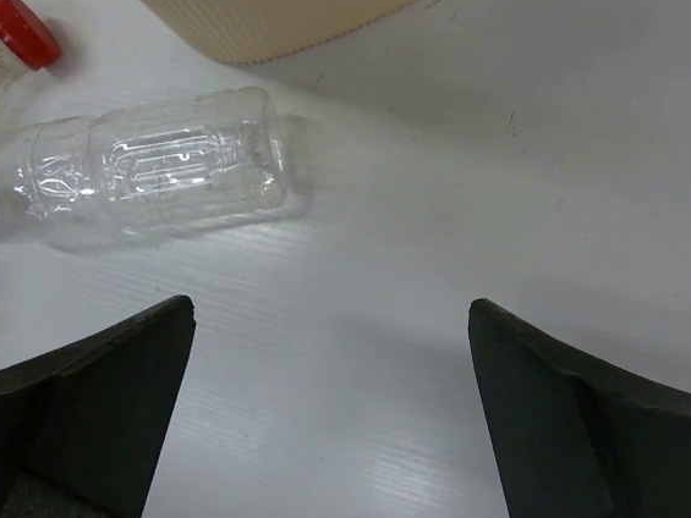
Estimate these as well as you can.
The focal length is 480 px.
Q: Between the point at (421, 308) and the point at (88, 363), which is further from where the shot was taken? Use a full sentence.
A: Comparing the point at (421, 308) and the point at (88, 363), the more distant object is the point at (421, 308).
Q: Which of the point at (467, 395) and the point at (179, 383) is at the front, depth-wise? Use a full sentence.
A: Of the point at (179, 383) and the point at (467, 395), the one nearer the lens is the point at (179, 383).
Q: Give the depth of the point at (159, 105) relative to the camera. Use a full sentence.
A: Looking through the camera, the point at (159, 105) is about 29 centimeters away.
